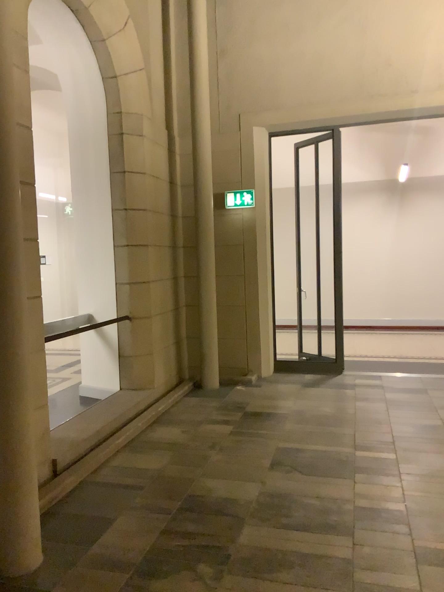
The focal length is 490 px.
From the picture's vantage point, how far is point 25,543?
7.98 ft

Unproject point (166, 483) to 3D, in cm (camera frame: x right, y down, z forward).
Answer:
(-37, 132, 335)

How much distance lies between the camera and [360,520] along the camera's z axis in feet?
9.18

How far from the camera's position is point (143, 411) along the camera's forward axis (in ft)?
15.6

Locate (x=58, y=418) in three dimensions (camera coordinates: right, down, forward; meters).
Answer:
(-1.51, 1.19, 4.53)

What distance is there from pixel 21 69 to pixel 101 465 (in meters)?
2.68

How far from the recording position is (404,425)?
13.9ft

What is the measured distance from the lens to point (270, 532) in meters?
2.71

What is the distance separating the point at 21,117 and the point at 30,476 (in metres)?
1.77

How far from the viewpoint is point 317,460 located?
11.9ft

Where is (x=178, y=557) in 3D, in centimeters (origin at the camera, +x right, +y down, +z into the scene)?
(-22, 137, 251)

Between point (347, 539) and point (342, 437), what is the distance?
1.46 metres

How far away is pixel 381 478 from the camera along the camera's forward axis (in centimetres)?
330

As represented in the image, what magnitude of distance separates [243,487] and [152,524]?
68 cm

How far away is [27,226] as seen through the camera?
2.43 meters

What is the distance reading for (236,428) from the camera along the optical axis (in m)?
4.38

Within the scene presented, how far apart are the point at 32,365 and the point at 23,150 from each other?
1066 millimetres
